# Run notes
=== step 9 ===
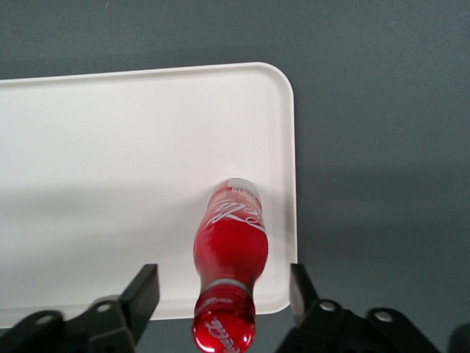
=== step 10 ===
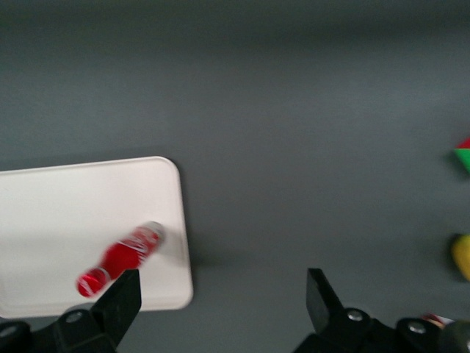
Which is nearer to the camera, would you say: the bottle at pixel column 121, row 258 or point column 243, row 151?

bottle at pixel column 121, row 258

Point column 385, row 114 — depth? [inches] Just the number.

17.8

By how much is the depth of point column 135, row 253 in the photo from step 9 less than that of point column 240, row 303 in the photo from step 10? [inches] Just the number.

7.2

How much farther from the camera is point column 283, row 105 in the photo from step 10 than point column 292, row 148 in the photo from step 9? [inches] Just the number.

6.8

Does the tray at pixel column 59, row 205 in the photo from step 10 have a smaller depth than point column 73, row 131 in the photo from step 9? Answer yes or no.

no

